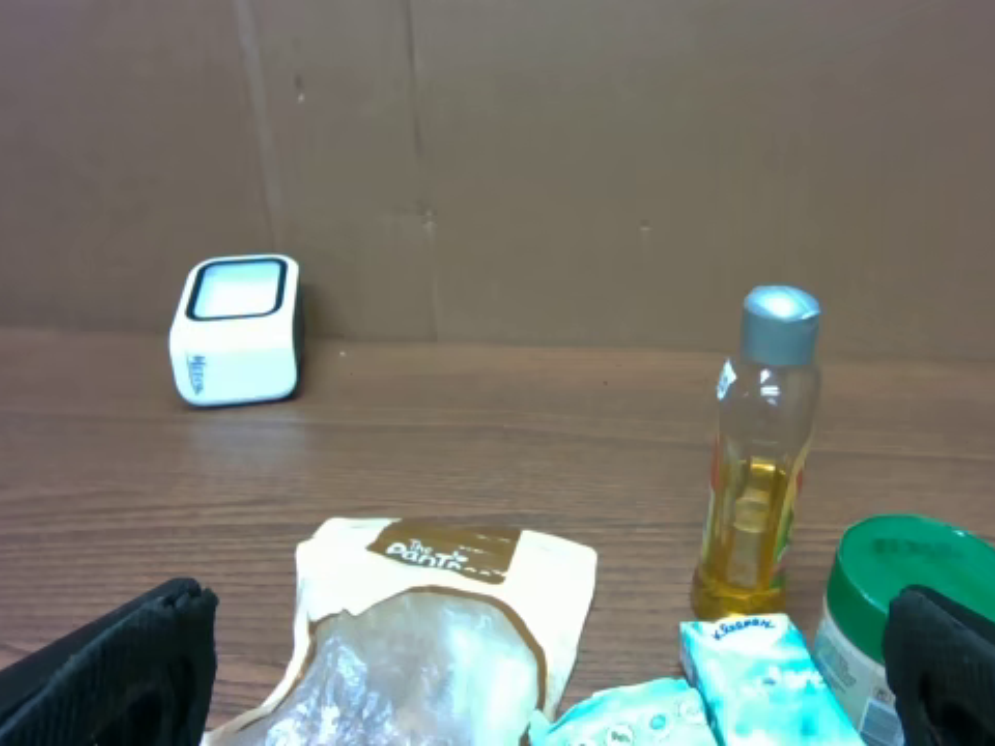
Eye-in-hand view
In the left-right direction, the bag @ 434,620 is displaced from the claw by 5.6 centimeters left.
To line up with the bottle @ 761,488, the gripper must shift right.
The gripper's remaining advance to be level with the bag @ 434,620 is 14.4 centimeters.
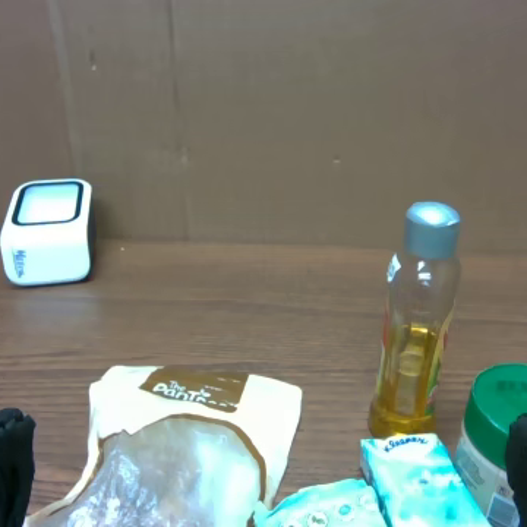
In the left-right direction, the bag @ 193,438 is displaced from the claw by 5.3 centimeters left.
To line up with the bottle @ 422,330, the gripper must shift right.
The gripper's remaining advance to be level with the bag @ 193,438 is 14.5 centimeters.
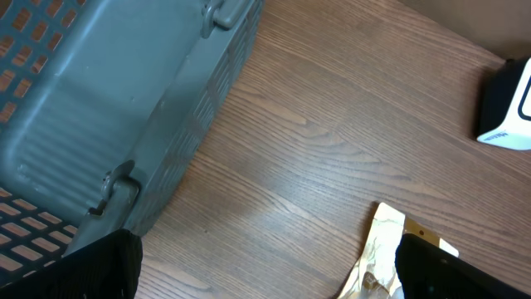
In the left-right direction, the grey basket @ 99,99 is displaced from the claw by 24.7 centimeters left.
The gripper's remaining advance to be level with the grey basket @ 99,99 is 31.5 centimeters.
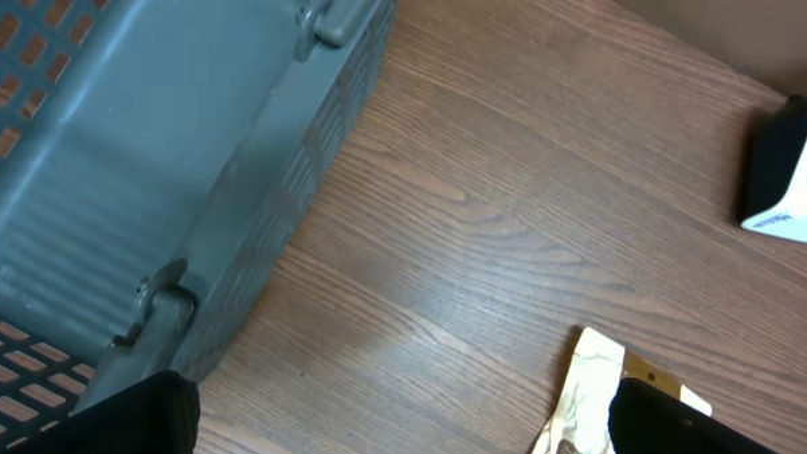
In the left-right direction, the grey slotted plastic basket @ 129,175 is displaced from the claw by 24.6 centimeters left.
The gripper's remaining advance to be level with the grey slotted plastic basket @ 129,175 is 30.8 centimeters.
